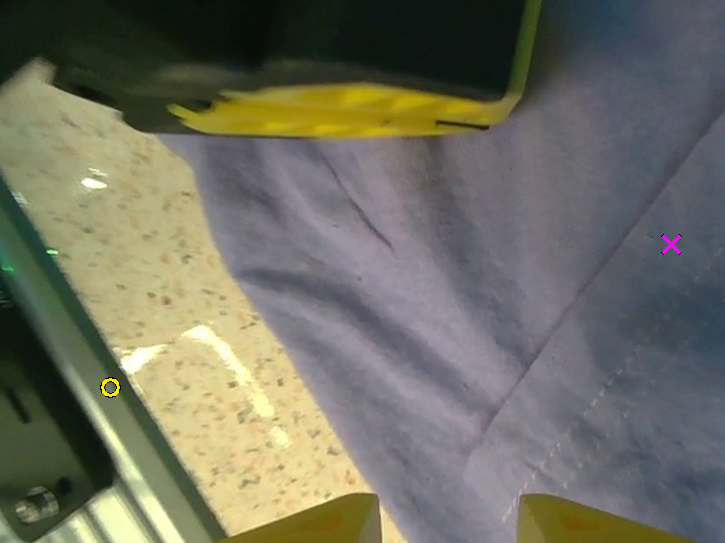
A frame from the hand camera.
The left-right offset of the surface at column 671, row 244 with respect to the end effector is 47 millimetres to the right.
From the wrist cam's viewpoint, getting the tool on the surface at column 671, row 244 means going up.
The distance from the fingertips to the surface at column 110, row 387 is 166 millimetres.
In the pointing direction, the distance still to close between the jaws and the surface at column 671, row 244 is 44 millimetres.
